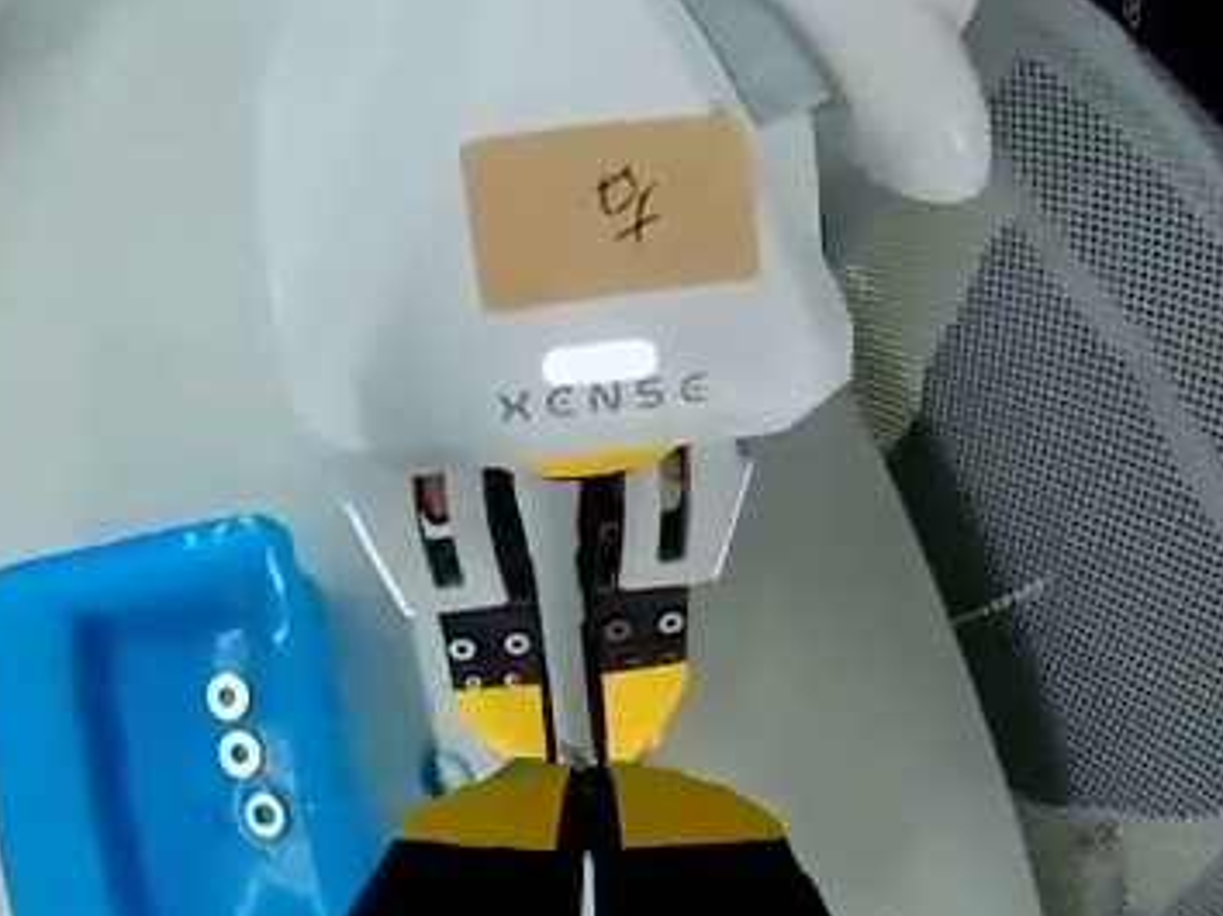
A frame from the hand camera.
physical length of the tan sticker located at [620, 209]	0.026 m
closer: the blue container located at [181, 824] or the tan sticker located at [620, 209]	the tan sticker
